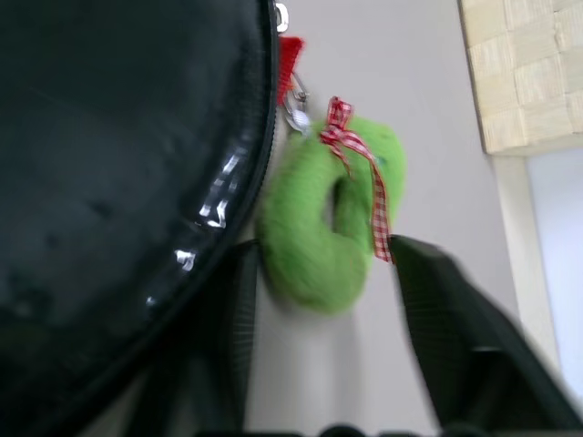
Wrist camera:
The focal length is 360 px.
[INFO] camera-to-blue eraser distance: Blue eraser not found
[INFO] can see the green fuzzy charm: Yes
